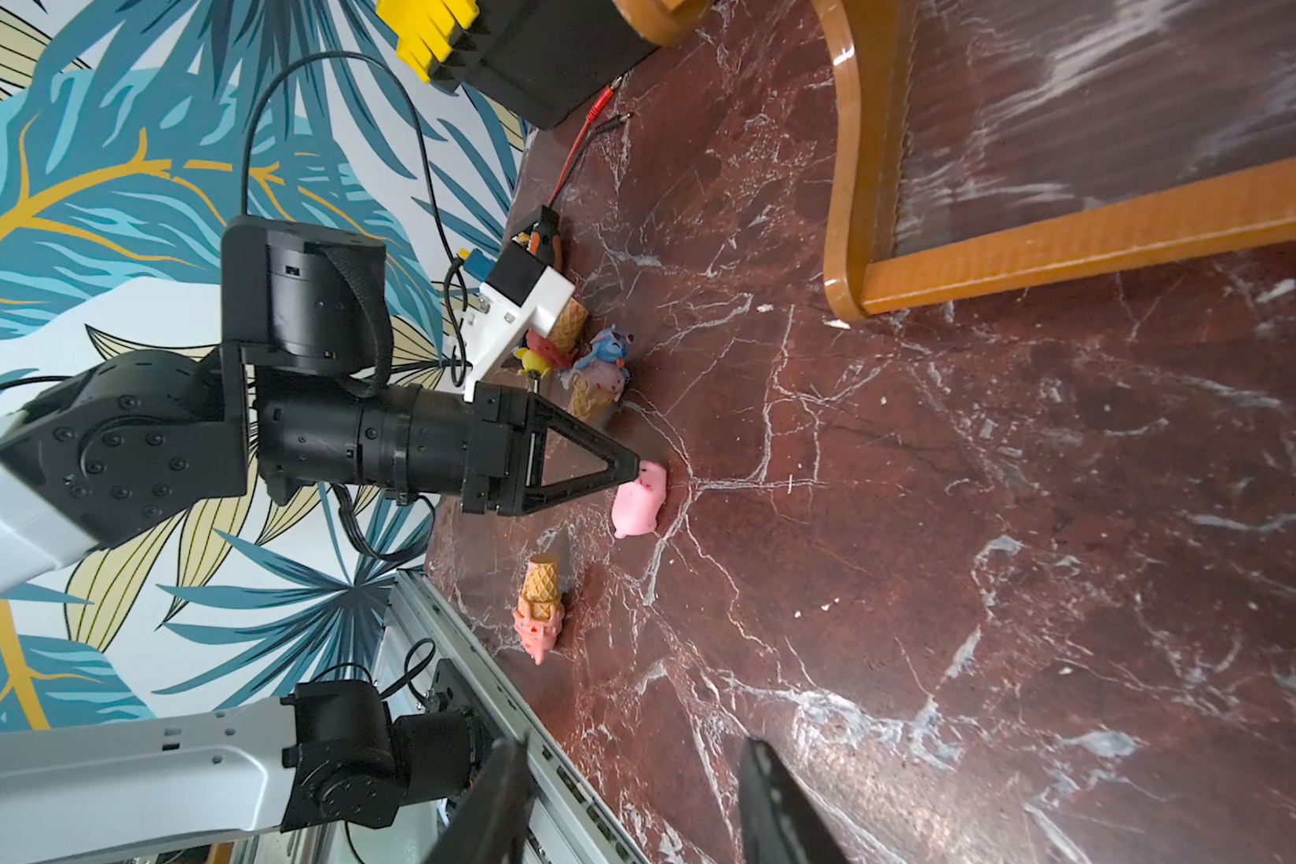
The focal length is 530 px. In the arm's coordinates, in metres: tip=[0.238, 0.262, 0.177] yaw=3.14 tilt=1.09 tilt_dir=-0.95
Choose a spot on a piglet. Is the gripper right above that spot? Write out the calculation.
Piglet: at (638, 496)
Where the gripper would land: (966, 716)
Error right in the image ≈ -0.159 m
Error up in the image ≈ 0.111 m
Image right, in the arm's axes = (cos(yaw), sin(yaw)) = (cos(3.14), sin(3.14)) = (-1.000, 0.002)
Image up, in the arm's axes = (-sin(yaw), cos(yaw)) = (-0.002, -1.000)
Move = error right * image right + error up * image up = -0.159 * (-1.000, 0.002) + 0.111 * (-0.002, -1.000) = (0.159, -0.111) m
Goal = tip + move = (0.238, 0.262) + (0.159, -0.111) = (0.397, 0.151) m
Length of the move = sqrt(0.159^2 + (-0.111)^2) = 0.194 m
Lined up (within 0.02 m)? 0.194 >= 0.02, so no
